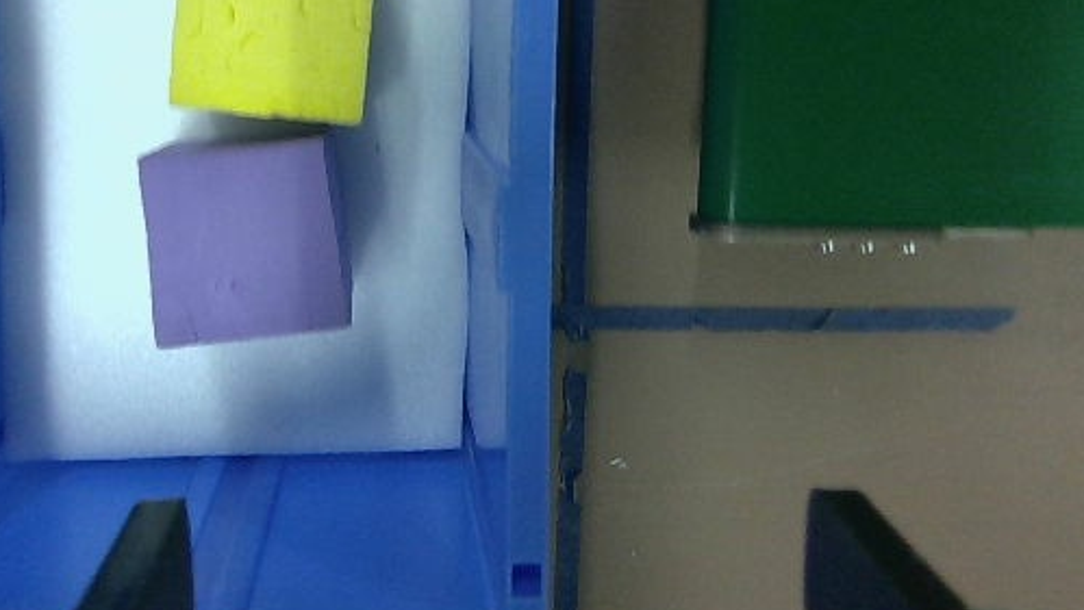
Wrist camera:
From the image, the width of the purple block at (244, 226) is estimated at 6 cm.
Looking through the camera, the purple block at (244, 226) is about 31 cm away.
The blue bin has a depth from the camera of 32 cm.
